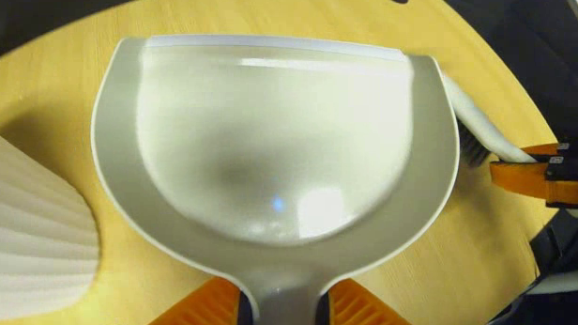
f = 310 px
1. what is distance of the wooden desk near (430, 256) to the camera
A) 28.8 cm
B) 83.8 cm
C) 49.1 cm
A)
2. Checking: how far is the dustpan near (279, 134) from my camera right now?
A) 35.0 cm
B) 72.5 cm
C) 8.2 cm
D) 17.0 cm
D)
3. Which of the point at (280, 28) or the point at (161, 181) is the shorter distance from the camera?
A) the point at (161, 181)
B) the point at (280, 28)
A)
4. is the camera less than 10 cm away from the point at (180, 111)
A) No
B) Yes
A)
